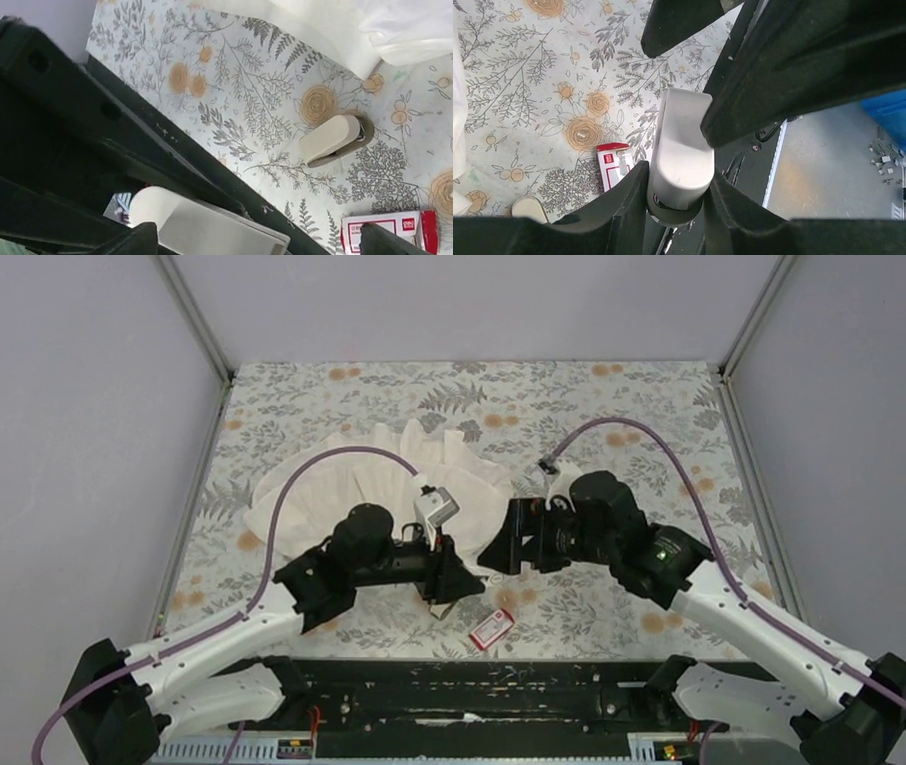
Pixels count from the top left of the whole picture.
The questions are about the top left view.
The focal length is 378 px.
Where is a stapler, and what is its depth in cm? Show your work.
Pixel: (331, 139)
Endpoints: (302, 155), (368, 120)
Size in the image = √((368 - 302)² + (155 - 120)²) = 75 px
Real size ≈ 6.6 cm
Depth = focal length × real size / size in the image = 378 × 6.6 / 75 = 33.3 cm
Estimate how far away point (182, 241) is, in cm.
15.8
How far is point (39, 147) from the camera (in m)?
0.160
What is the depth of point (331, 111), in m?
0.353
